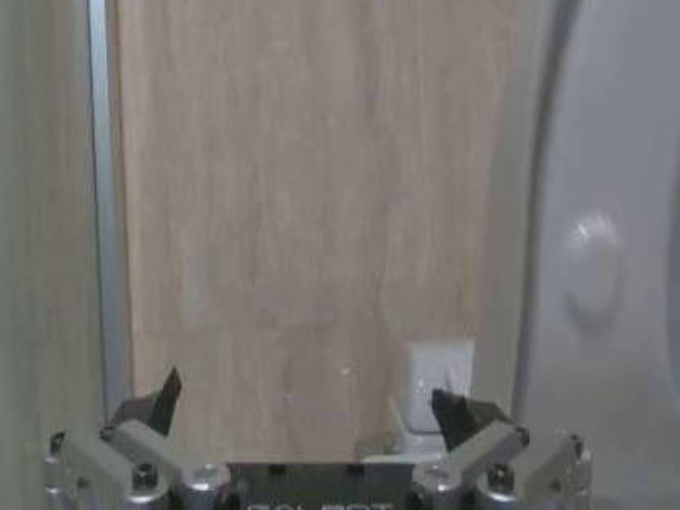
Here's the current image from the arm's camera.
Say the depth of the surface at 326,167.
a. 329.1 cm
b. 71.5 cm
c. 33.3 cm
d. 153.4 cm
b. 71.5 cm
From the camera, how far is the surface at 213,241?
a. 69.7 cm
b. 31.7 cm
a. 69.7 cm
camera to the surface at 41,366 longer than camera to the surface at 236,389?
a. No
b. Yes
a. No
So how far away from us is the surface at 151,80 in this picture?
a. 144.2 cm
b. 69.4 cm
b. 69.4 cm
For this image, determine the depth of the surface at 198,357.
a. 126.6 cm
b. 69.0 cm
b. 69.0 cm
Now find how far the surface at 151,80 is from the surface at 41,366.
a. 30.9 cm
b. 17.7 cm
a. 30.9 cm
Let me know the depth of the surface at 239,303.
a. 69.7 cm
b. 144.0 cm
a. 69.7 cm
